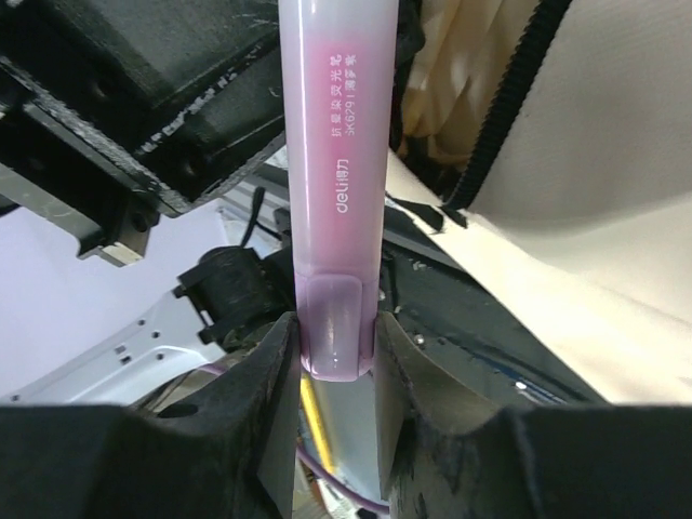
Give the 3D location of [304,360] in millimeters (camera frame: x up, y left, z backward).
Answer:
(-30, 13, -140)

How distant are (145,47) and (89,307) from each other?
636 mm

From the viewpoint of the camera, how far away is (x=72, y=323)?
2.113 ft

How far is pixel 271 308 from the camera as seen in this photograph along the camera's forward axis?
0.397 m

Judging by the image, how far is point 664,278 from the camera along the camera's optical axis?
0.611 ft

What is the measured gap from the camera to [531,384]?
1.060 ft

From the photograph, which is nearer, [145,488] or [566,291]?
[145,488]

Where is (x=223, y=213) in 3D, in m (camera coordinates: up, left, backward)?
(0.071, 0.190, -0.722)

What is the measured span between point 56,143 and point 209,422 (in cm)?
9.6

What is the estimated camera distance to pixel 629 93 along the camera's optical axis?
163mm

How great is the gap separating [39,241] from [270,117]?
1.920ft

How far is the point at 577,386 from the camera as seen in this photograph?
0.952 ft

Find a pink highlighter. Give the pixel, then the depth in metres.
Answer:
[336,162], 0.105 metres

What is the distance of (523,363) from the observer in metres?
0.322

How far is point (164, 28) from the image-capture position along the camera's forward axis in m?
0.109

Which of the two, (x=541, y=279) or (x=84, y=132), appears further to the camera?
(x=541, y=279)

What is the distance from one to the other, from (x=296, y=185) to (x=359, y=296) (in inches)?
1.41

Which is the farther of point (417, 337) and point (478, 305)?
point (417, 337)
